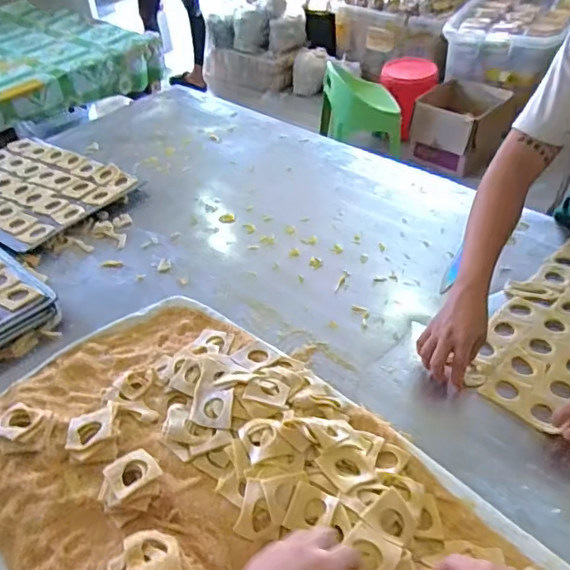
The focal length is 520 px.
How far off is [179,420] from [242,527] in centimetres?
17.1

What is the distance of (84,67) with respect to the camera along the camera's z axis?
8.625ft

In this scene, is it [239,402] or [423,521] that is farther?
[239,402]

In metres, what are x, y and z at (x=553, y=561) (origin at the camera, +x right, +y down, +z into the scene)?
(0.290, 0.299, 0.526)

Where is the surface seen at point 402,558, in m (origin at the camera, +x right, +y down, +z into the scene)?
(0.122, 0.284, 0.499)

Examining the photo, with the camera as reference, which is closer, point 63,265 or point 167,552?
point 167,552

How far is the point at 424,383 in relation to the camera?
74.4 cm

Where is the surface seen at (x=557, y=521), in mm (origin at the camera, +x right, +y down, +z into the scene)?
(313, 273, 569)

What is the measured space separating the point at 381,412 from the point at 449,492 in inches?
5.65

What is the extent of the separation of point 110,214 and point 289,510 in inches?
31.27

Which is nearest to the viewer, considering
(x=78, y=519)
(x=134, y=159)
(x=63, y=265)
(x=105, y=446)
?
(x=78, y=519)

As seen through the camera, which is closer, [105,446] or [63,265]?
[105,446]

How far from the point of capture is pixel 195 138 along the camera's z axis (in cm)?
137.9

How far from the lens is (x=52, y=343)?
0.84 meters

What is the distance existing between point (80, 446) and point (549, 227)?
92.0 centimetres

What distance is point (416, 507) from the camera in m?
0.56

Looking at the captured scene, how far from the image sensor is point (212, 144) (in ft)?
4.51

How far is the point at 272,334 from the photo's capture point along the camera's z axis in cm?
83.5

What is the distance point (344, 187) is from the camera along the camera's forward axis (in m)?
1.21

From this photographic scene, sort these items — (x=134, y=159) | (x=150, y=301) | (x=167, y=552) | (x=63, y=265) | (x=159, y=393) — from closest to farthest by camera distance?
(x=167, y=552)
(x=159, y=393)
(x=150, y=301)
(x=63, y=265)
(x=134, y=159)

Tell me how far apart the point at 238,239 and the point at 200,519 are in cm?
60.9

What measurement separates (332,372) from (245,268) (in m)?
0.31

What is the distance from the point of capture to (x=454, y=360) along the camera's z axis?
723mm
